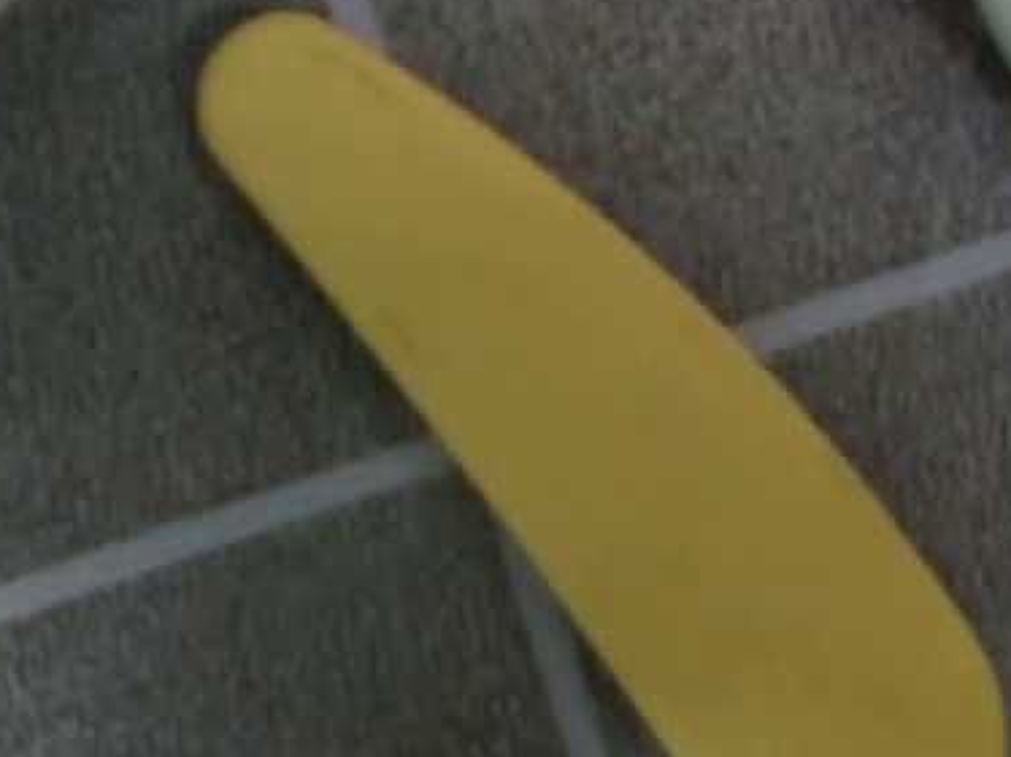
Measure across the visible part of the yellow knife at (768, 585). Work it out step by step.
Actual size ≈ 2.3 cm
Edge pixels: (623, 689), (883, 504)
Size in the image = √((883 - 623)² + (689 - 504)²) = 319 px
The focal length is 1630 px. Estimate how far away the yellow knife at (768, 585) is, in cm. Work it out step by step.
Depth = focal length · actual size / size in the image = 1630 · 2.3 / 319 = 11.8 cm
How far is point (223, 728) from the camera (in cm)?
12.5
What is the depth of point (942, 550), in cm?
12.7
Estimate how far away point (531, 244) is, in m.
0.12
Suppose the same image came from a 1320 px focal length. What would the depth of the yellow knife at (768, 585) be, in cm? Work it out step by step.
Depth = focal length · actual size / size in the image = 1320 · 2.3 / 319 = 9.5 cm
